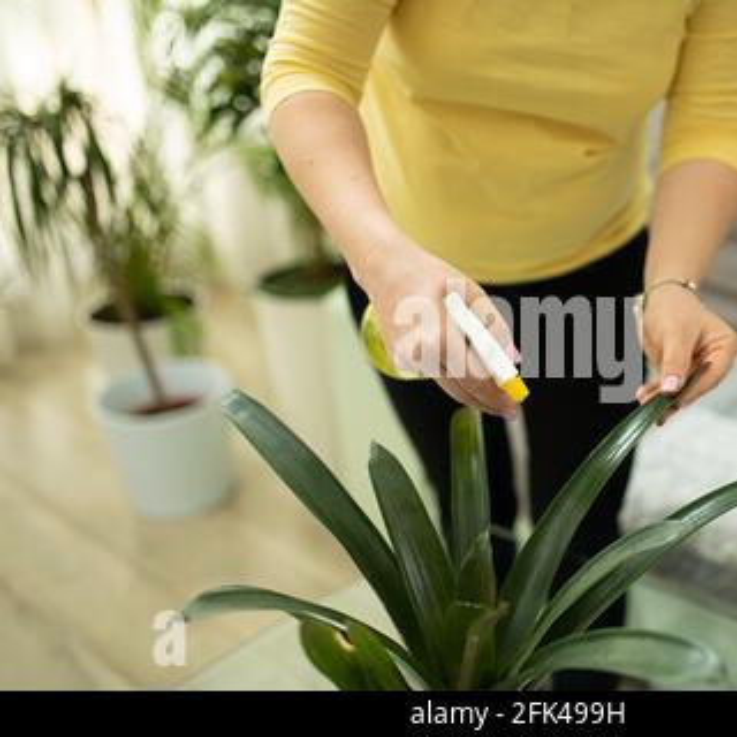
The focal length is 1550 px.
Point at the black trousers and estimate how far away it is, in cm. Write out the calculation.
Location: (546, 413)
Edges: (556, 685), (565, 275)
Apparent size = √((565 - 556)² + (685 - 275)²) = 410 px
True size ≈ 52.2 cm
Distance = focal length · true size / apparent size = 1550 · 52.2 / 410 = 197.3 cm
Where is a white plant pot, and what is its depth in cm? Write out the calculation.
Location: (302, 365)
Edges: (289, 298), (332, 468)
Apparent size = √((332 - 289)² + (468 - 298)²) = 175 px
True size ≈ 35.6 cm
Distance = focal length · true size / apparent size = 1550 · 35.6 / 175 = 315.3 cm
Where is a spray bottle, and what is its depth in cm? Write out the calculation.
Location: (473, 337)
Edges: (360, 330), (517, 369)
Apparent size = √((517 - 360)² + (369 - 330)²) = 162 px
True size ≈ 15.0 cm
Distance = focal length · true size / apparent size = 1550 · 15.0 / 162 = 143.5 cm
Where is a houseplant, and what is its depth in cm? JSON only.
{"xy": [466, 581], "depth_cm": 154.4}
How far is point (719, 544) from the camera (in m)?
2.260
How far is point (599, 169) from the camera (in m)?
1.806
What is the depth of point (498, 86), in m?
1.685
